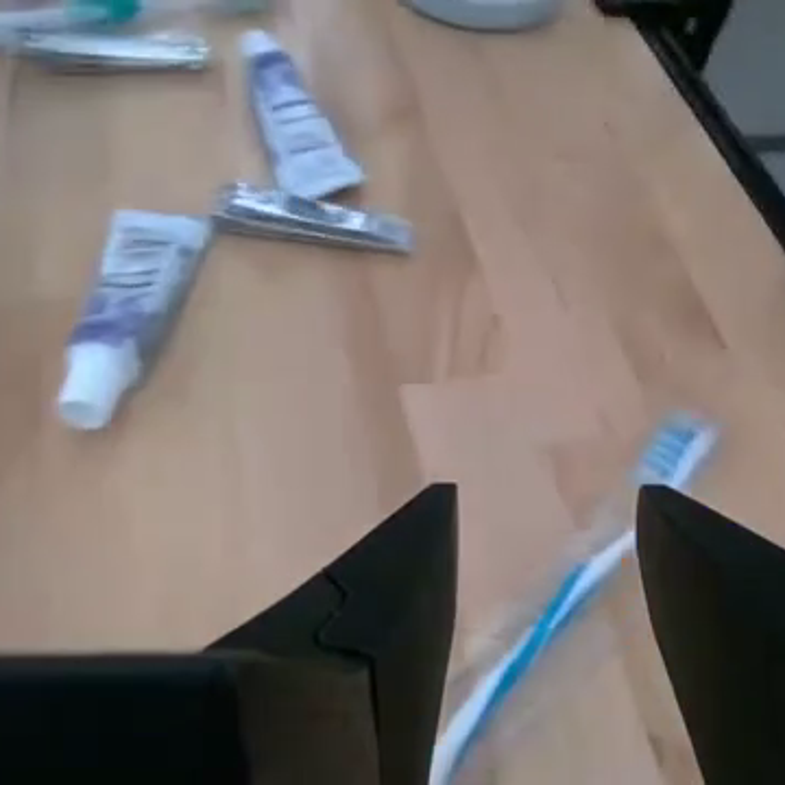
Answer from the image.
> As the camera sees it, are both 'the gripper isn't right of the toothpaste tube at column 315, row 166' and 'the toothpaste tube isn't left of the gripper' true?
no
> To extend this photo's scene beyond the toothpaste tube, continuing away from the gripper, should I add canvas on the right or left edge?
left
